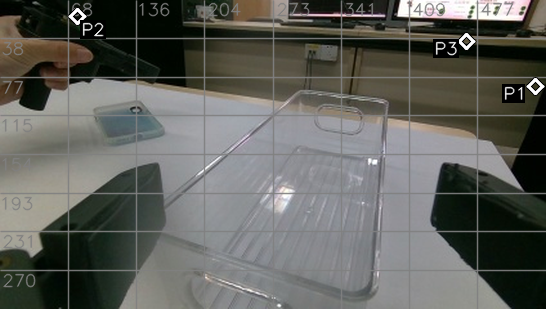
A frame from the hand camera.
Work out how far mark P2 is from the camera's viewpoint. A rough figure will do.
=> 12 inches
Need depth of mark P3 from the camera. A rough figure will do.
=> 40 inches
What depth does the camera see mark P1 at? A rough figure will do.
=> 50 inches
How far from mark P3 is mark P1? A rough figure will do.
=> 22 inches
